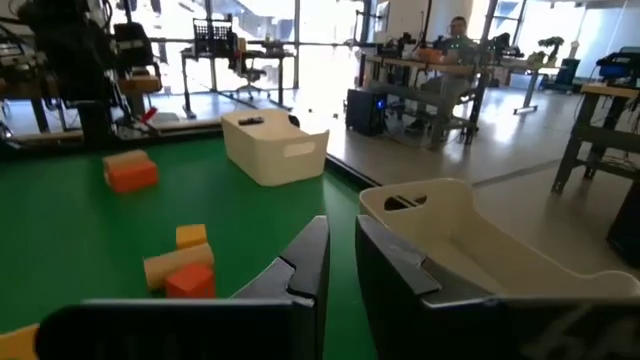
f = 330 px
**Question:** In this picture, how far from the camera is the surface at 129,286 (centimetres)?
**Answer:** Maybe 30.5 centimetres.

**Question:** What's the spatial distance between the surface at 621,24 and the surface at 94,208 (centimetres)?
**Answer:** Around 612.7 centimetres, point to point.

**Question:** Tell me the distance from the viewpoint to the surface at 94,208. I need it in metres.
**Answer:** The camera is 0.428 metres from the surface at 94,208.

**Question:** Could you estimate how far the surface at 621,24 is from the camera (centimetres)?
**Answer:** Approximately 427.0 centimetres.

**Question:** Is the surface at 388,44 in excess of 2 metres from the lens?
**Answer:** yes

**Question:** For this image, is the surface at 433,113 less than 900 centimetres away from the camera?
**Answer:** yes

